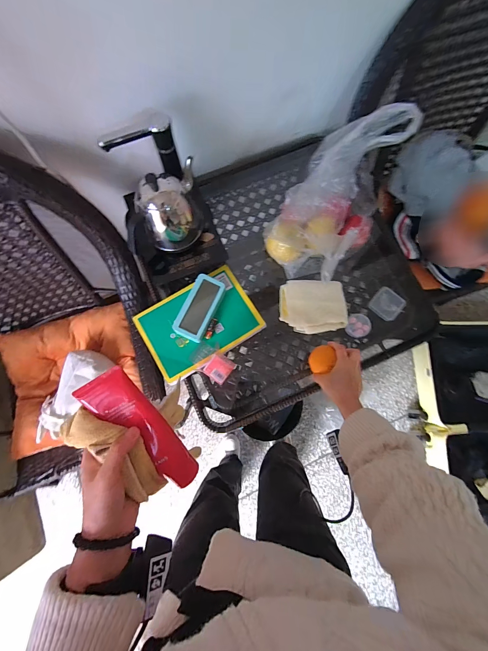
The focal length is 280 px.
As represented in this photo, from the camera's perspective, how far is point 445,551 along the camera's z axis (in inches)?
9.93

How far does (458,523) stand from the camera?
289 millimetres

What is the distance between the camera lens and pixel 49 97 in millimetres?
571

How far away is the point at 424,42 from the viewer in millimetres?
658

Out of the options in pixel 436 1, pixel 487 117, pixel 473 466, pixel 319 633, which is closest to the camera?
pixel 319 633

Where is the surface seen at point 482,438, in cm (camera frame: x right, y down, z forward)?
(103.1, 49.0, 120.4)

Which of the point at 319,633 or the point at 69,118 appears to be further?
the point at 69,118

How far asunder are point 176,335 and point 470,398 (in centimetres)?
138.0

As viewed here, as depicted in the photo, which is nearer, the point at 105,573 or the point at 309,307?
the point at 105,573

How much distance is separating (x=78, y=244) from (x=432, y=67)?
111.7 cm

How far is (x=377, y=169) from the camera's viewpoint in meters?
0.948

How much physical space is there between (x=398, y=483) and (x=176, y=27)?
939 mm

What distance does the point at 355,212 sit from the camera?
664 millimetres

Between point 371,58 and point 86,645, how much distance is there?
105.5 centimetres

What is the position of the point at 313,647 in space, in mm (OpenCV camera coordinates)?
(53, 242, 209)

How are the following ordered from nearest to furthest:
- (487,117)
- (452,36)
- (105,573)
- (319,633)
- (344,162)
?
(319,633), (105,573), (344,162), (452,36), (487,117)

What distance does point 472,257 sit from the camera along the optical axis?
92.0 cm

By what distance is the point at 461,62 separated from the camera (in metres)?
0.719

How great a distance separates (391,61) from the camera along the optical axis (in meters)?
0.644

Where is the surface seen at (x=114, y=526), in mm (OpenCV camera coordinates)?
(-131, 201, 280)

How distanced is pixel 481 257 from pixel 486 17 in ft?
1.954

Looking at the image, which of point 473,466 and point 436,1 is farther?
point 473,466

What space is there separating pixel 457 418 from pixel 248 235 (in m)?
1.236
